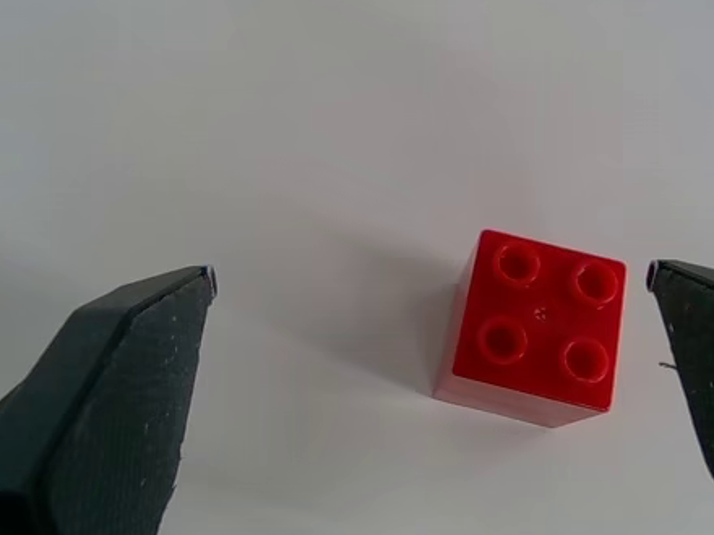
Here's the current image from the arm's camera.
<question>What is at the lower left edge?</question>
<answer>It is a dark gripper finger.</answer>
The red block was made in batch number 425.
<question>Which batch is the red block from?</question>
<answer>Batch 425</answer>
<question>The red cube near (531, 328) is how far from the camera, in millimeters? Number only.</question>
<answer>124</answer>
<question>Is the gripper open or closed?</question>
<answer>The gripper is open.</answer>
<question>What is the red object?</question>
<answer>A toy building block</answer>
